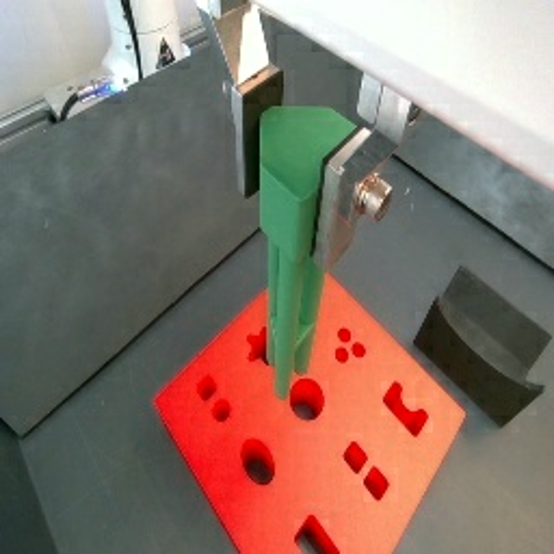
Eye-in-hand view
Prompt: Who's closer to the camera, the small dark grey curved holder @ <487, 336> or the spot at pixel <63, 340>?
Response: The spot at pixel <63, 340>

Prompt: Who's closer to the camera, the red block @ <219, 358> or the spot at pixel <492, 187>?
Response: The red block @ <219, 358>

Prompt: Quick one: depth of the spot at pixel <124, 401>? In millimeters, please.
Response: 394 mm

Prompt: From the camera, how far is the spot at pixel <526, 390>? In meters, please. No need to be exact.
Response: 0.34 m

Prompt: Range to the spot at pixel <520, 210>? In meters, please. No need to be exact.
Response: 0.51 m

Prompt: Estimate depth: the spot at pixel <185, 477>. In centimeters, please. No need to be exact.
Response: 36 cm

